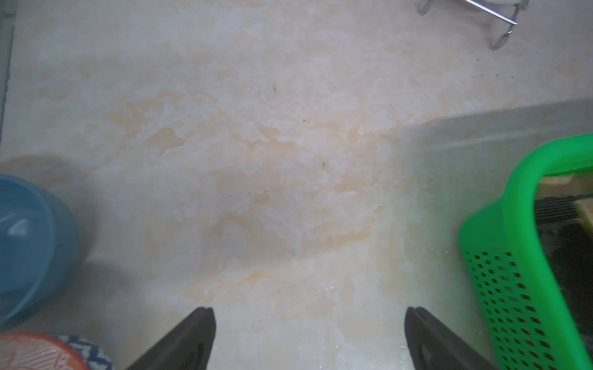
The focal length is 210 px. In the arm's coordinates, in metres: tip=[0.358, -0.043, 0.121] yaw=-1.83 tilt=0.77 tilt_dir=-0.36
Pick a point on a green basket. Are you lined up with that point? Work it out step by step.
Green basket: pixel (532, 329)
Spot straight below the gripper: (292, 286)
Offset right in the image ≈ 0.165 m
Offset up in the image ≈ -0.021 m
Image right, in the arm's axes = (cos(yaw), sin(yaw)) = (cos(-1.83), sin(-1.83)) = (-0.256, -0.967)
Image up, in the arm's axes = (-sin(yaw), cos(yaw)) = (0.967, -0.256)
Move = offset right × image right + offset up × image up = 0.165 × (-0.256, -0.967) + (-0.021) × (0.967, -0.256) = (-0.063, -0.154) m
Goal = tip + move = (0.358, -0.043) + (-0.063, -0.154) = (0.295, -0.197) m
Distance to move = √((-0.063)² + (-0.154)²) = 0.166 m
Lined up (within 0.02 m)? 0.166 ≥ 0.02, so no
